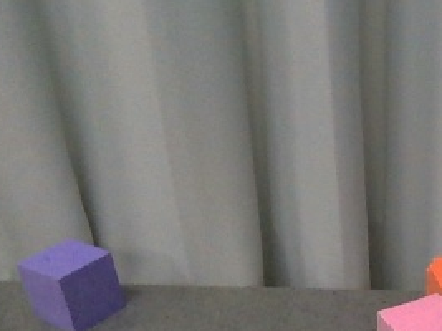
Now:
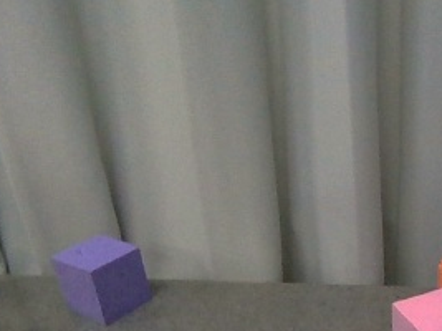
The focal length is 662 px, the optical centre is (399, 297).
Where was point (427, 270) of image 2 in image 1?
[415, 272]
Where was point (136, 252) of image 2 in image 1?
[107, 257]
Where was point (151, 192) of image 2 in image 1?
[124, 194]
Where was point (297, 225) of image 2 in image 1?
[278, 228]
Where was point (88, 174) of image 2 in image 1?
[56, 176]
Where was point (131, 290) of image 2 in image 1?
[103, 297]
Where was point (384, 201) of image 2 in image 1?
[369, 201]
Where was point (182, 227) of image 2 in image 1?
[158, 230]
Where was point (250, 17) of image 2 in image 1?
[225, 8]
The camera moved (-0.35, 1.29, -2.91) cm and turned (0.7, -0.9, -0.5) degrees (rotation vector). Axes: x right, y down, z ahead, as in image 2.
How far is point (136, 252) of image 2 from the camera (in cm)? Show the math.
In image 1: (107, 257)
Lens distortion: small
With the camera's turn undone = (107, 257) rotated by (-0.7, 0.9, 0.5) degrees = (120, 263)
Disparity in x = 120 - 136 = -16 px
Pixels from centre = 120 - 399 = -279 px
Depth = (focal length * move right - pixels from centre * move ahead) / disparity = (662 * (-0.35) - (-279) * (-2.91)) / (-16) = (-231.7 - 811.89) / (-16) = -1043.59 / (-16) = 65.2 cm
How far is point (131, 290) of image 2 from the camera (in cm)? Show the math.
In image 1: (103, 297)
Lens distortion: small
With the camera's turn undone = (103, 297) rotated by (-0.7, 0.9, 0.5) degrees = (115, 303)
Disparity in x = 115 - 131 = -16 px
Pixels from centre = 115 - 399 = -284 px
Depth = (focal length * move right - pixels from centre * move ahead) / disparity = (662 * (-0.35) - (-284) * (-2.91)) / (-16) = (-231.7 - 826.44) / (-16) = -1058.14 / (-16) = 66.1 cm
